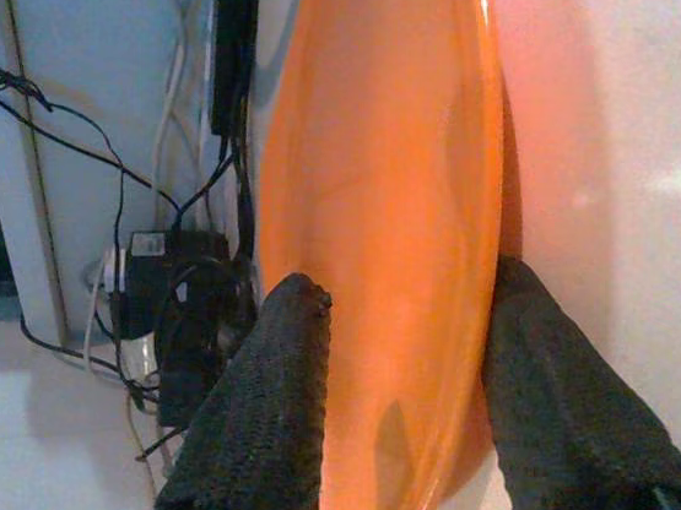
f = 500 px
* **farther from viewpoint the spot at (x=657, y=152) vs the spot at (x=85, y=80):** The spot at (x=85, y=80)
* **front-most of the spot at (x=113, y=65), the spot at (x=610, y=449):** The spot at (x=610, y=449)
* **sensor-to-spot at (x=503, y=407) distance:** 7.7 centimeters
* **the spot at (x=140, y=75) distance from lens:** 47.4 centimeters
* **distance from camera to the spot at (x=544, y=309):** 7.9 centimeters
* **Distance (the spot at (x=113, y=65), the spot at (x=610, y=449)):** 51.2 centimeters
